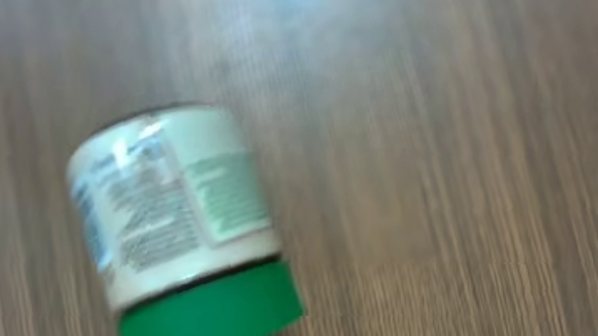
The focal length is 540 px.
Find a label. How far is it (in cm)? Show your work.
Pixel: (164, 183)
Edges: (83, 230), (253, 169)
Size in the image = √((253 − 83)² + (230 − 169)²) = 181 px
Physical size ≈ 6.2 cm
Distance = focal length × physical size ÷ size in the image = 540 × 6.2 ÷ 181 = 18.5 cm
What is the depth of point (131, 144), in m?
0.174
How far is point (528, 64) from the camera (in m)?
0.257
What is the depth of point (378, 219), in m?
0.245
